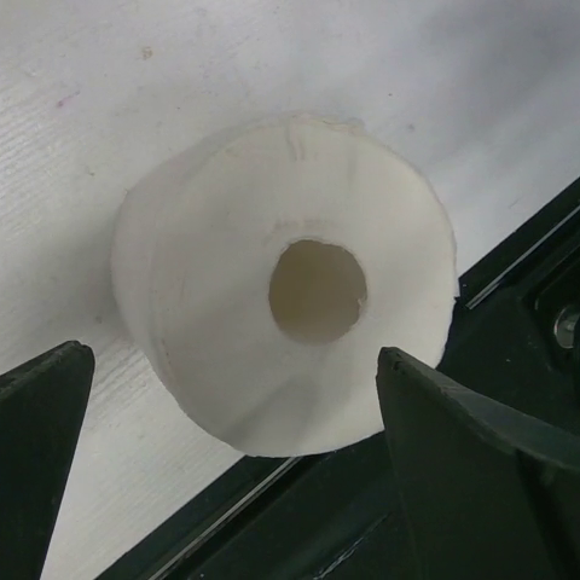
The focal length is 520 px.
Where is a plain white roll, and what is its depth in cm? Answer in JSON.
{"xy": [283, 256], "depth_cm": 16.9}
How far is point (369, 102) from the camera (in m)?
0.274
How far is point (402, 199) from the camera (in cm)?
17.2
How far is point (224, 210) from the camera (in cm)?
15.1
